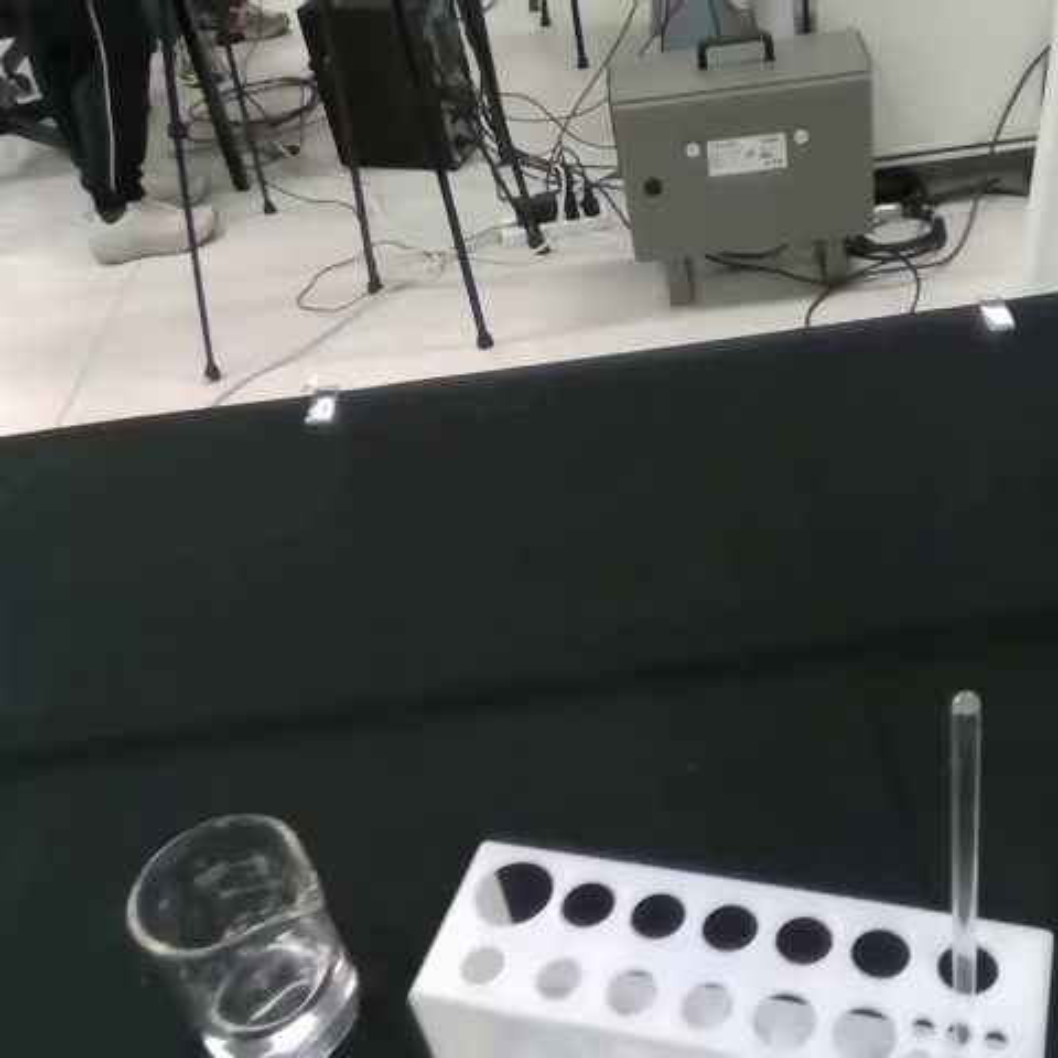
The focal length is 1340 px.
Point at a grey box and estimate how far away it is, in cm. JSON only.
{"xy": [741, 153], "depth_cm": 232.1}
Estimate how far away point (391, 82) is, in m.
2.770
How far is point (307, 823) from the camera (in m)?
0.683
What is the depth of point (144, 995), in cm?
61.5
